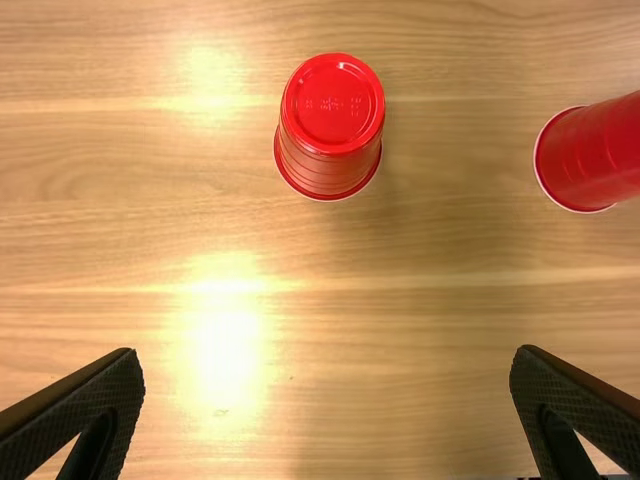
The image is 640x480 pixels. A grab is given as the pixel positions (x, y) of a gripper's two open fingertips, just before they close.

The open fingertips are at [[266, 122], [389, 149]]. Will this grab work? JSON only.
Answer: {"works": true}

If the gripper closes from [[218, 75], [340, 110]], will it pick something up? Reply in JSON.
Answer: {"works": false, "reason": "finger_hits_object"}

